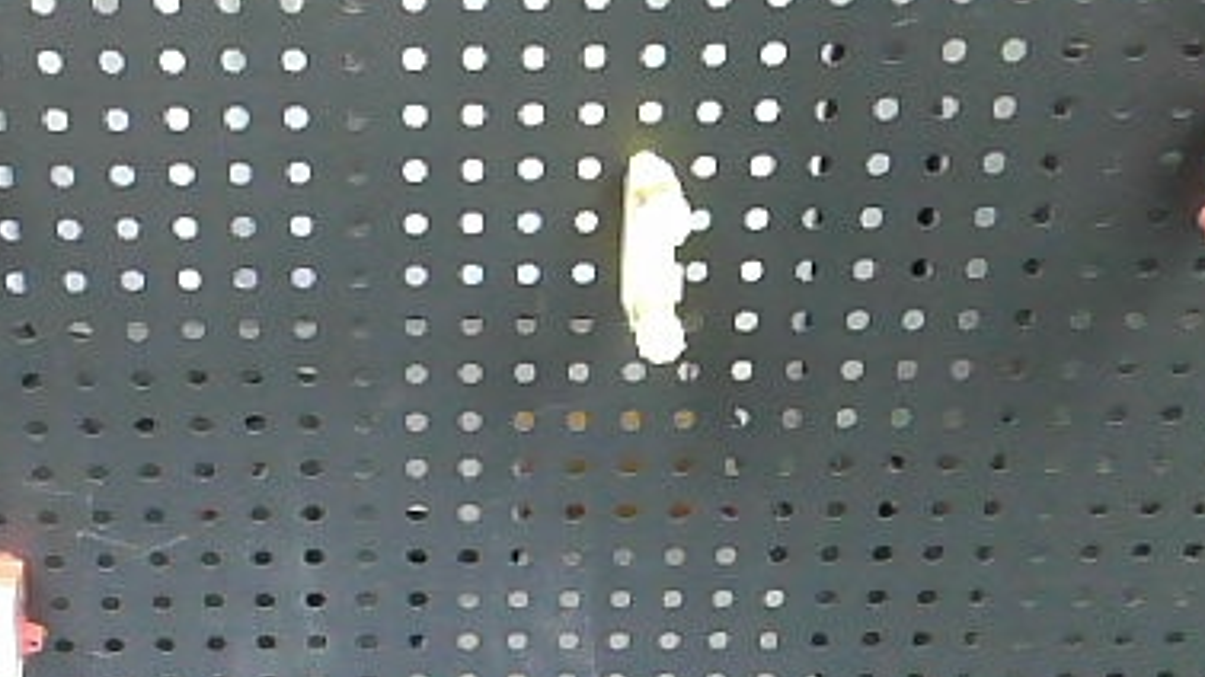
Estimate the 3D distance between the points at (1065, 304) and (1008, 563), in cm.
8.6
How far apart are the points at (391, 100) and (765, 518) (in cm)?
17.1
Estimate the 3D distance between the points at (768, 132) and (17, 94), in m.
0.200
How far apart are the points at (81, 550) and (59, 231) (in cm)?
10.4
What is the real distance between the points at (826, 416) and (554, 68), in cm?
13.3
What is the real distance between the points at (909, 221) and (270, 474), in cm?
19.7
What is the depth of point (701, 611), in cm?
48.9
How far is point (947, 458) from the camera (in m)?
0.471
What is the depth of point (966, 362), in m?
0.457
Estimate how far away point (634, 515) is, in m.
0.474
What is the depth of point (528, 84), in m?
0.416
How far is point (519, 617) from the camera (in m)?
0.492
